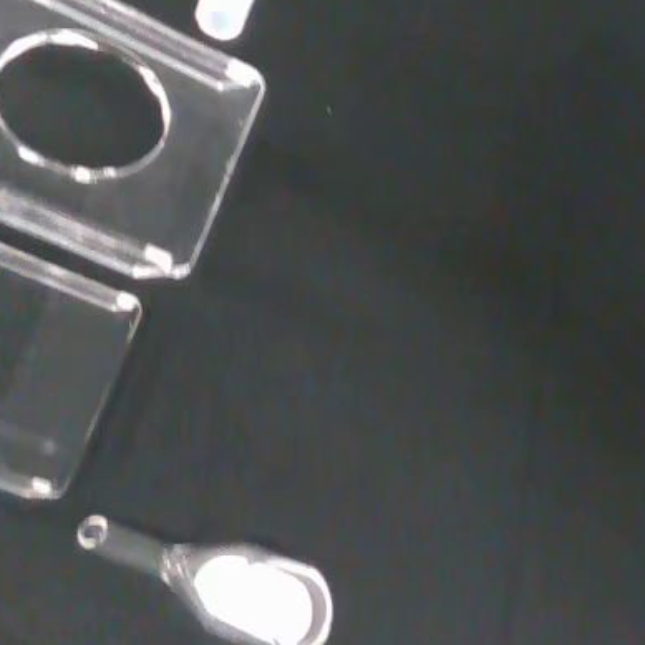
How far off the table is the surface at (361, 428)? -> 0.0 cm.
